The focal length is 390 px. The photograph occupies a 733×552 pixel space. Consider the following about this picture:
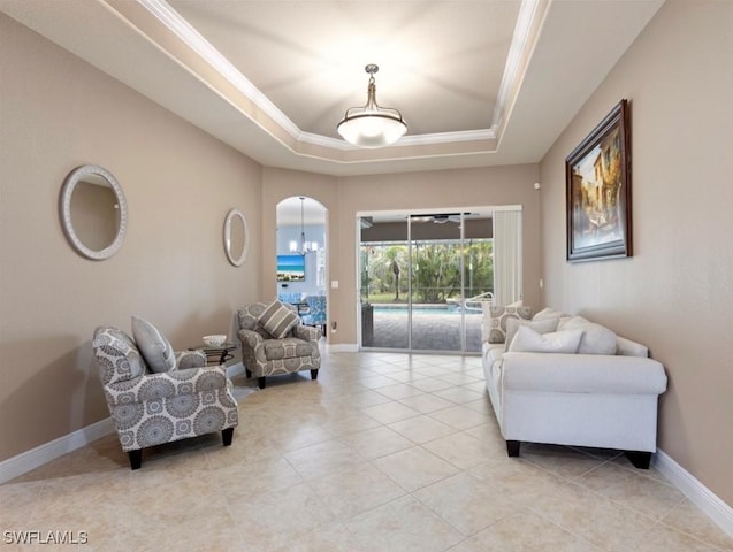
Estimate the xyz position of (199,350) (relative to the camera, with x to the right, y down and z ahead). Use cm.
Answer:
(-158, 70, 374)

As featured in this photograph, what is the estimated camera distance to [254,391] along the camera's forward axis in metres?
4.44

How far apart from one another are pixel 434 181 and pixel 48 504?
223 inches

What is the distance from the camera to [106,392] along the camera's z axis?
8.47ft

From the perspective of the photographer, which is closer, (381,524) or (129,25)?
(381,524)

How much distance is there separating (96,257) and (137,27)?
1.71 m

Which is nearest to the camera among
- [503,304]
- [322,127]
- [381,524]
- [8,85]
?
[381,524]

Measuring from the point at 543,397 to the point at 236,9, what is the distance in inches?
138

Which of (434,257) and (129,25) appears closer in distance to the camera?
(129,25)

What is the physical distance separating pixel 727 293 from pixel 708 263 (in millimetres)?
211

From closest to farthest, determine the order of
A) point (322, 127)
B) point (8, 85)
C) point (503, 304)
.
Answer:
point (8, 85), point (322, 127), point (503, 304)

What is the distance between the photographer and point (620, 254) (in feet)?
9.97

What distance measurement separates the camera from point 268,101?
4.41m

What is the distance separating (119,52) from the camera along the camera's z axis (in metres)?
2.94

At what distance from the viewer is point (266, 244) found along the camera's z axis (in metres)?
5.99

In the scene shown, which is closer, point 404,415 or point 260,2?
point 260,2

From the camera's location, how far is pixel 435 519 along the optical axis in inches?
81.9

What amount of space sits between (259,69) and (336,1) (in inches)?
48.2

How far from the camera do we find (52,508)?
220cm

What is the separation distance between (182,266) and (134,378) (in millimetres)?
1800

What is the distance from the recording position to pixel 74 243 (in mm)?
2943

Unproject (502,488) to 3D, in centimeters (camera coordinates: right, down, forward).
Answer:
(82, 127, 237)

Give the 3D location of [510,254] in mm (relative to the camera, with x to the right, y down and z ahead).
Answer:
(2220, -327, 6082)
